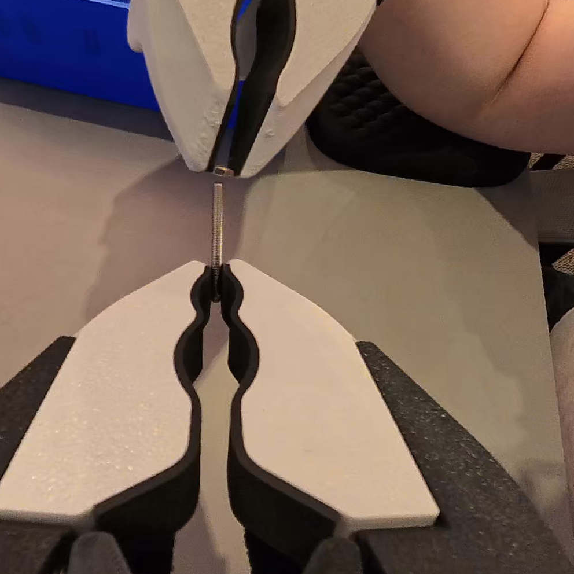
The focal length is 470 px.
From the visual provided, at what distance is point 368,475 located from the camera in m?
0.071

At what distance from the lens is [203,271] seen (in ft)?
0.381

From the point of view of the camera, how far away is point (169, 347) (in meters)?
0.091

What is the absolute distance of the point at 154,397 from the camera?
79mm

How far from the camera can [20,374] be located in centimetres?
7.9

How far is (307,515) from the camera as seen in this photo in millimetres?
66

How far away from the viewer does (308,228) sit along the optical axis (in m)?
0.366

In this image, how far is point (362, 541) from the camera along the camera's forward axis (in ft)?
0.208

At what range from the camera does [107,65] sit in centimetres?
33.7
